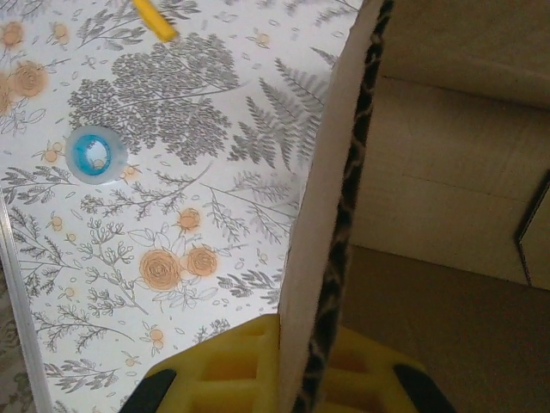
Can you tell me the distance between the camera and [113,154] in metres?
0.286

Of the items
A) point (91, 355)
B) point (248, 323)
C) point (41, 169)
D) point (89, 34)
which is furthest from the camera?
point (91, 355)

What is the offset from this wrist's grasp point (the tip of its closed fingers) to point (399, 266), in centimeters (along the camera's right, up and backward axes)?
(8.7, -0.9, -15.1)

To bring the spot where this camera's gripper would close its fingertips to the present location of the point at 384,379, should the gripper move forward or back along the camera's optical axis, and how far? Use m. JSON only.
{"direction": "back", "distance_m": 0.035}

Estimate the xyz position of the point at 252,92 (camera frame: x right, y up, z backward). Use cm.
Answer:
(-2.1, 9.4, -27.4)

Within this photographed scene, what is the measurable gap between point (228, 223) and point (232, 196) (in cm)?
2.4

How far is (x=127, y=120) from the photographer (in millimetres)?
289

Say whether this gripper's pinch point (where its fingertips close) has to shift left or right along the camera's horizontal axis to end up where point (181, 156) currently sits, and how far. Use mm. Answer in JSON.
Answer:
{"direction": "left", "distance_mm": 85}

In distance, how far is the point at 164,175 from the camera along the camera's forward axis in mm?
293

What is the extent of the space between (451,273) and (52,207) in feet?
1.151

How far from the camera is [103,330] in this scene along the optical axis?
0.325 meters

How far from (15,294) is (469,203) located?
0.423 metres

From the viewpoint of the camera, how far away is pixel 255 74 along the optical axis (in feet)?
0.891

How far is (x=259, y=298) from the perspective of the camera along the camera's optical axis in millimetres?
301

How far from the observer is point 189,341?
0.315m

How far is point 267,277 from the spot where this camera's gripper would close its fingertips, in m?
0.205

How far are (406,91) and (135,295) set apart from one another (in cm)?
29.0

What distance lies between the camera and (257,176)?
0.284 meters

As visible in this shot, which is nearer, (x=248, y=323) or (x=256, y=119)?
(x=248, y=323)

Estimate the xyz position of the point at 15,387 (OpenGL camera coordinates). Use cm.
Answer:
(-30.1, -20.6, -38.0)

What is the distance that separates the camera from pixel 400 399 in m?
0.053

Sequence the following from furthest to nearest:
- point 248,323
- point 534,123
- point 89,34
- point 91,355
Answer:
point 91,355
point 89,34
point 534,123
point 248,323

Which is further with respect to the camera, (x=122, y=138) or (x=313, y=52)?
(x=122, y=138)

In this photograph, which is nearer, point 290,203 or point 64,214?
point 290,203

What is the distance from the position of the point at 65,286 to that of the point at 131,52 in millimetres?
227

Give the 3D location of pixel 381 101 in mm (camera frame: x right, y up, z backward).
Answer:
(73, 75, -235)

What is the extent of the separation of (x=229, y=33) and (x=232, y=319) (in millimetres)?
247
